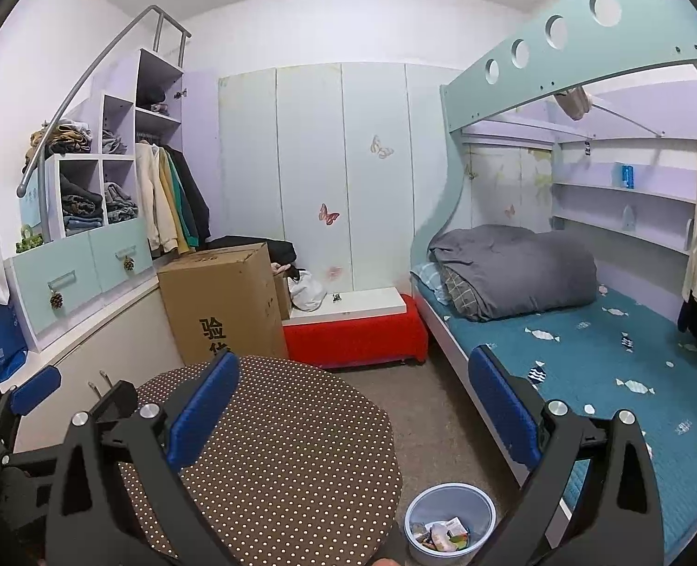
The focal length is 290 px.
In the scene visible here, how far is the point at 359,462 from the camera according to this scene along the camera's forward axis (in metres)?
0.336

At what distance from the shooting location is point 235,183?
1578mm

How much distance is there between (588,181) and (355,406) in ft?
6.312

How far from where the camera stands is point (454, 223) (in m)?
1.714

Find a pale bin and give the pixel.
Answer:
[484, 502]

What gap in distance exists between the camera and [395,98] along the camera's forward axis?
145.5cm

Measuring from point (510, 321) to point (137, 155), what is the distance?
1922mm

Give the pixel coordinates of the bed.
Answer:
(607, 354)

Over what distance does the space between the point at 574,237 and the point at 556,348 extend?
728mm

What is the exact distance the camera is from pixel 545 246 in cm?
119.7

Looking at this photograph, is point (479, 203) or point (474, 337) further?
point (479, 203)

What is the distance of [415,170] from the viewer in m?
1.608

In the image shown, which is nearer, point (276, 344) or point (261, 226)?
point (276, 344)

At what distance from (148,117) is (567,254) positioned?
2296 mm

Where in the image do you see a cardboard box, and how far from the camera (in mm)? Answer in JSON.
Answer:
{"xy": [222, 299], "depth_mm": 1058}

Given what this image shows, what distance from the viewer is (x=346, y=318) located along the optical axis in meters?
1.546

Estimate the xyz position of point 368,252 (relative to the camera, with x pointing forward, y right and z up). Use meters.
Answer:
(1.765, 0.125, 0.191)

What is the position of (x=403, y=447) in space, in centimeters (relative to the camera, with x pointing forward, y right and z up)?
(108.1, 23.4, -71.9)

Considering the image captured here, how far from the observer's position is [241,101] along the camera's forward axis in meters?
1.412

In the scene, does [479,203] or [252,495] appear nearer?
[252,495]

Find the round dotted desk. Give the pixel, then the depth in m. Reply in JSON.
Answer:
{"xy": [278, 447], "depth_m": 0.371}
